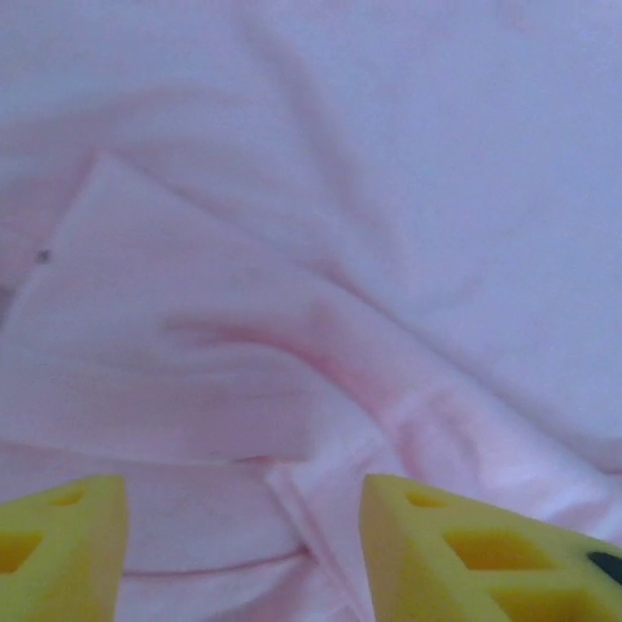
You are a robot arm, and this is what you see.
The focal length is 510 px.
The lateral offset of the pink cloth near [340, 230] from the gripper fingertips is 0.027 m to the right.
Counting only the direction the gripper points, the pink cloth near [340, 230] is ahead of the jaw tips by 0.072 m.
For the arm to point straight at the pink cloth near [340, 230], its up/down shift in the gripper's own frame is 0.030 m up.
